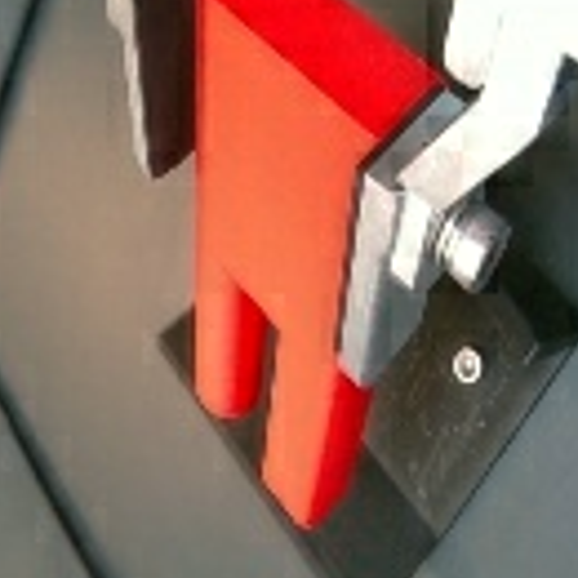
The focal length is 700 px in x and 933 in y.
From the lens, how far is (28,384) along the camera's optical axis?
383mm

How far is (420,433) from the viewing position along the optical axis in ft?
0.849

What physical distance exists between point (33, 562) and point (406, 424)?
0.691ft

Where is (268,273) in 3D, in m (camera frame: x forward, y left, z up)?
(0.156, 0.005, 0.002)

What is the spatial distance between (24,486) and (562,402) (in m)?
0.274

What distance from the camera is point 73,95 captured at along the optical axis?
359mm

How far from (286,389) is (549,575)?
0.422ft

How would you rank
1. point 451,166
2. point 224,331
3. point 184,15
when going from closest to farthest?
point 451,166
point 184,15
point 224,331

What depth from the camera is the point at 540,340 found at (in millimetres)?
176

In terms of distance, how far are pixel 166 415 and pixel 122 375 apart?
0.032 meters

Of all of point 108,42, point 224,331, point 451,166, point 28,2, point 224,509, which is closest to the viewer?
point 451,166

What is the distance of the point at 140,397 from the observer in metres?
0.338

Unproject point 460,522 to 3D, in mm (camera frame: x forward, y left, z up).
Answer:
(258, -63, -65)

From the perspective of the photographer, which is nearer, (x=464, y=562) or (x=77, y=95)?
(x=464, y=562)

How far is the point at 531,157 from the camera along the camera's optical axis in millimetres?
246

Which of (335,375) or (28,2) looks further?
(28,2)

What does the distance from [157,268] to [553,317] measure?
0.188 meters

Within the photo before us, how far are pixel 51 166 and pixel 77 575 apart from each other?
164mm

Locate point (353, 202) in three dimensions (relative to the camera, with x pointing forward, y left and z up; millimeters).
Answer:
(121, -11, 11)

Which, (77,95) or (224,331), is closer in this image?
(224,331)

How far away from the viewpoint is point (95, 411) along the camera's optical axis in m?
0.355

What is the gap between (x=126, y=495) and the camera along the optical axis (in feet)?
1.131

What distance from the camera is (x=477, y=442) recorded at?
0.248m
